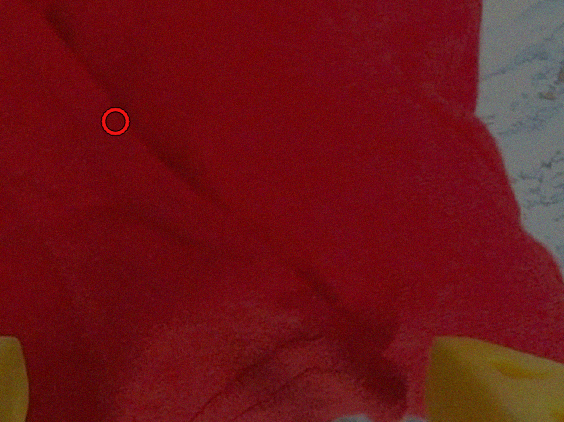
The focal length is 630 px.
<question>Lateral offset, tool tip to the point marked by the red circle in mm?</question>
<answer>My estimate is 26 millimeters to the left.</answer>
